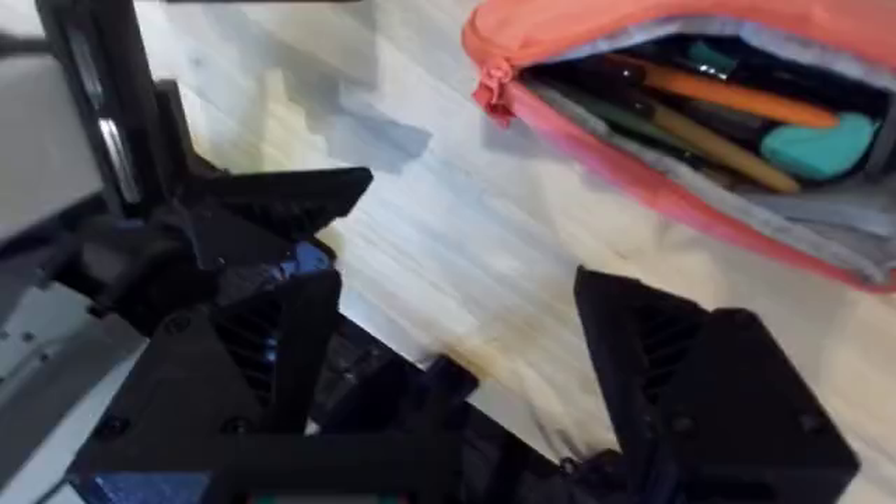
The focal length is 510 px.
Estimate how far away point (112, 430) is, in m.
0.11
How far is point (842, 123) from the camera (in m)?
0.23
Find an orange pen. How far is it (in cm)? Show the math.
Position in the image: (728, 95)
Edge pixels: (644, 74), (838, 123)
Span in pixels = sqrt((838 - 644)^2 + (123 - 74)^2) = 200 px
Physical span ≈ 8.5 cm
Distance from the camera = focal length * physical span / span in pixels = 510 * 8.5 / 200 = 21.7 cm
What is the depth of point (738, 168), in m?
0.26
